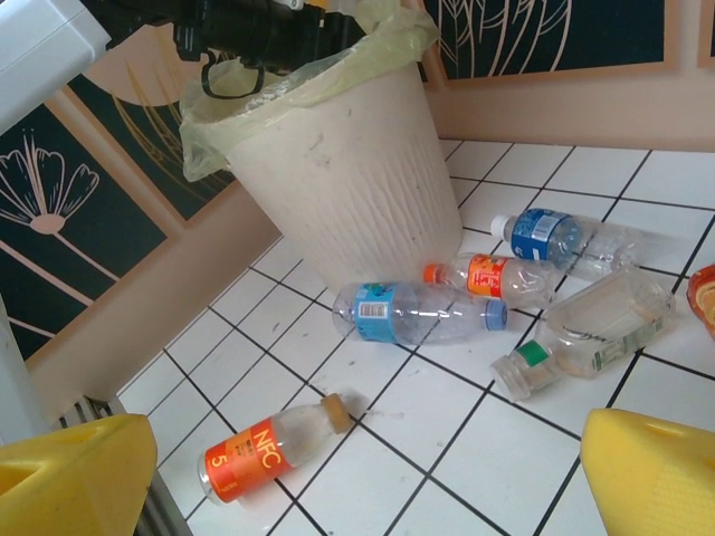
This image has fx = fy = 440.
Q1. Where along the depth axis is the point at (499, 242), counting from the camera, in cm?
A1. 57.1cm

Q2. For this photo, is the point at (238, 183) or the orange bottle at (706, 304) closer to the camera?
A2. the orange bottle at (706, 304)

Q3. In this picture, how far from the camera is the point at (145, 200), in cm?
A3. 73.6cm

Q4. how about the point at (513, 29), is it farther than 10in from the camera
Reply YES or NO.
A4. YES

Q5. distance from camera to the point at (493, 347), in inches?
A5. 18.4in

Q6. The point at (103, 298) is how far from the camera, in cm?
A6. 72.6cm

